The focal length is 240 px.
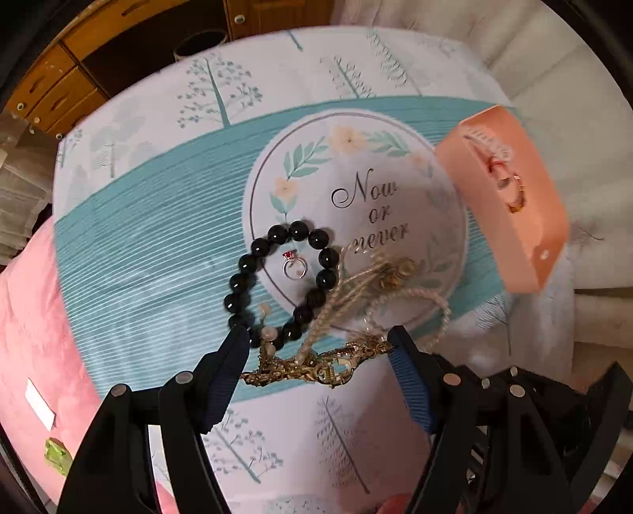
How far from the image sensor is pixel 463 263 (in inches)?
7.86

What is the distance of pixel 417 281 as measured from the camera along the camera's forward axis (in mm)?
194

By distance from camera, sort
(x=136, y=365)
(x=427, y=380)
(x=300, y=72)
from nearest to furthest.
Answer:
(x=427, y=380), (x=136, y=365), (x=300, y=72)

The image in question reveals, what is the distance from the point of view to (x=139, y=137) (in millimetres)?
169

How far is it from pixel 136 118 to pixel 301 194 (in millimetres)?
206

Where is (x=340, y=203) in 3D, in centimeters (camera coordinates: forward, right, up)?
(18.8, 2.0, 5.1)

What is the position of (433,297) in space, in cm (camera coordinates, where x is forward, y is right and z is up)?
(19.5, 10.3, -2.5)

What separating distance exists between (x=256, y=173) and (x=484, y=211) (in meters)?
0.21

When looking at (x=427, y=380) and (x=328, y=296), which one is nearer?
(x=427, y=380)

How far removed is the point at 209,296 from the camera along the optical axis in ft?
0.58

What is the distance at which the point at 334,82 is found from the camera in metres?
0.19

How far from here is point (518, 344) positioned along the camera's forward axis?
0.681 ft

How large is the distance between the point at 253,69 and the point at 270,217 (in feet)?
0.55

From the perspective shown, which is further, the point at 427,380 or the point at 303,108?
the point at 303,108

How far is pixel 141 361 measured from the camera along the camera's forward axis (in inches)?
6.53

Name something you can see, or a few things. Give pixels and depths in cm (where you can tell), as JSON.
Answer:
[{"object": "pink cloth", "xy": [36, 336]}, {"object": "black bead bracelet", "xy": [273, 277]}, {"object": "green scrap", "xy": [57, 455]}, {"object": "gold filigree brooch", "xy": [317, 366], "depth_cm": 10.2}, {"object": "red stone", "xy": [295, 267], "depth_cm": 18.3}]

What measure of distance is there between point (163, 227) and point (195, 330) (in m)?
0.09

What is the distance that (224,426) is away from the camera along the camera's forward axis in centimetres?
17.2
